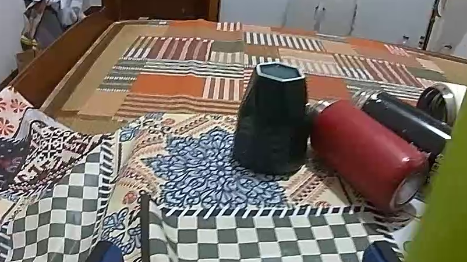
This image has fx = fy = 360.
Putting the red bottle near (365, 153) and the dark green hexagonal cup in a lunchbox without changing their sideways order in the image, on which side does the dark green hexagonal cup end up: left or right?
[A] left
[B] right
[A] left
If you stood opposite the camera facing the lens, which side is the red bottle near (365, 153) on, right or left?
[A] left
[B] right
[A] left
